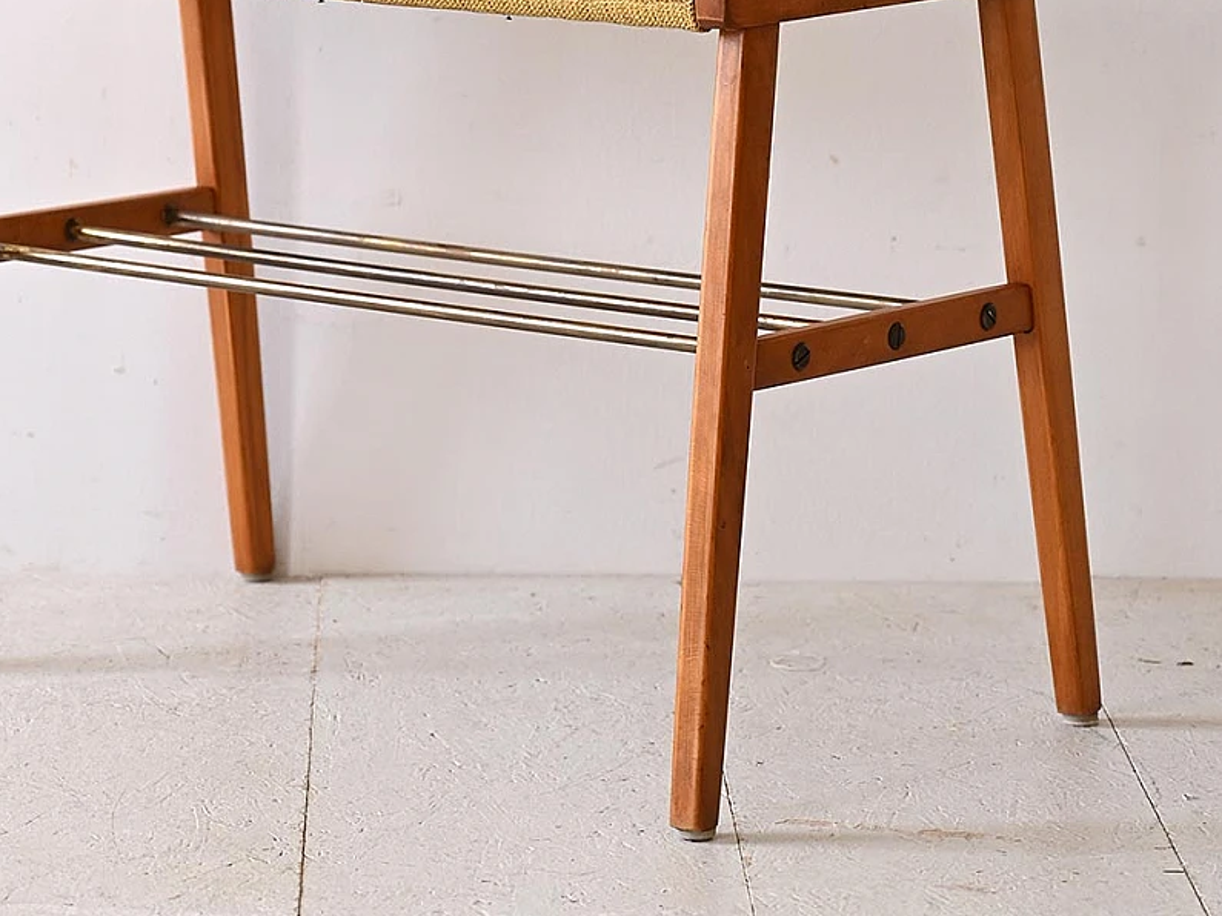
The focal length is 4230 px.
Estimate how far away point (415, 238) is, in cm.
236.3
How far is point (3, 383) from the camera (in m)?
2.38
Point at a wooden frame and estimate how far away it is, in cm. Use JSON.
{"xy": [732, 348], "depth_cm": 192.4}
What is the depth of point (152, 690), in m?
2.17
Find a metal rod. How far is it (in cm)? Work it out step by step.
Location: (531, 258)
Edges: (163, 215), (903, 305)
Size in pixels = √((903 − 163)² + (305 − 215)²) = 745 px
Real size ≈ 38.7 cm
Distance = focal length × real size ÷ size in pixels = 4230 × 38.7 ÷ 745 = 219.7 cm
